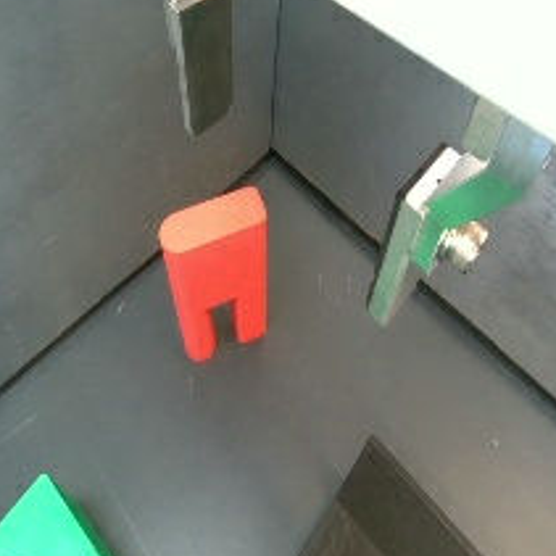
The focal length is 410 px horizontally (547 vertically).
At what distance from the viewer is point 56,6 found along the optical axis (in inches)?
11.72

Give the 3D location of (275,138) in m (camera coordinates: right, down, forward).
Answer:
(-0.003, -0.104, 0.409)

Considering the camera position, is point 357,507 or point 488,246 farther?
point 488,246

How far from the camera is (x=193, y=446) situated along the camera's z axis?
0.284 meters

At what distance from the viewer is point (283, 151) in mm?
405

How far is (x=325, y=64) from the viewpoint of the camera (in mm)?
382

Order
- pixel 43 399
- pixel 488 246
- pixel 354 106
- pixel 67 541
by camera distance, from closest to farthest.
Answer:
pixel 67 541 → pixel 43 399 → pixel 488 246 → pixel 354 106

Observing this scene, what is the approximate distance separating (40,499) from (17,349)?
0.364 feet

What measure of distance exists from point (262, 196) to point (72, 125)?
16.8 centimetres

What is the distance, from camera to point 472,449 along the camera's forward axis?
28.9cm

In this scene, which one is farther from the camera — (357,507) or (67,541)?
(357,507)

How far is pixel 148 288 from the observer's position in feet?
1.121

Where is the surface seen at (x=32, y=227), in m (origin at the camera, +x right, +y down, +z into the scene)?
(-0.181, -0.028, 0.296)

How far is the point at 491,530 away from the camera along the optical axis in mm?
266

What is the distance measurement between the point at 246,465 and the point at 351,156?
0.710 feet

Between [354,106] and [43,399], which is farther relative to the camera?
[354,106]

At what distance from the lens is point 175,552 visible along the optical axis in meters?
0.254

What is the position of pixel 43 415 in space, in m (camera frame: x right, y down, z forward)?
(-0.170, 0.075, 0.290)

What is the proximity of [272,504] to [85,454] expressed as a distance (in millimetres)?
131

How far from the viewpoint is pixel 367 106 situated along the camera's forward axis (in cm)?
36.3

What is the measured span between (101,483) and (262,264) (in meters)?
0.154

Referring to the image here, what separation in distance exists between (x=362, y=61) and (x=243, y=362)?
222mm

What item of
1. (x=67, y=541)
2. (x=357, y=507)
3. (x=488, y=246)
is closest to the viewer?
(x=67, y=541)
